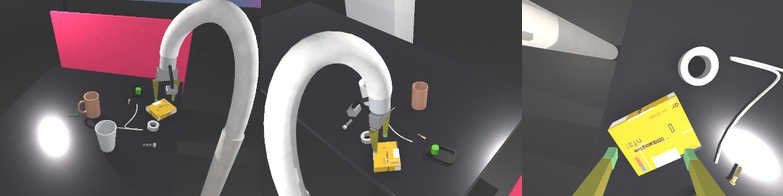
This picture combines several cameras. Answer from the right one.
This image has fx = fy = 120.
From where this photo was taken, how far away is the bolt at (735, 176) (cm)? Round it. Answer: Approximately 23 cm.
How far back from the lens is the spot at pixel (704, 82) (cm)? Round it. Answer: Approximately 17 cm.
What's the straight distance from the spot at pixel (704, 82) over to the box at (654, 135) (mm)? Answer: Approximately 104 mm.
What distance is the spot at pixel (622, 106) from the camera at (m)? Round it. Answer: Approximately 0.20 m.
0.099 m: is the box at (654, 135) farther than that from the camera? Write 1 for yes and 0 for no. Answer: 1
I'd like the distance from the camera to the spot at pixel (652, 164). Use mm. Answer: Approximately 199 mm.
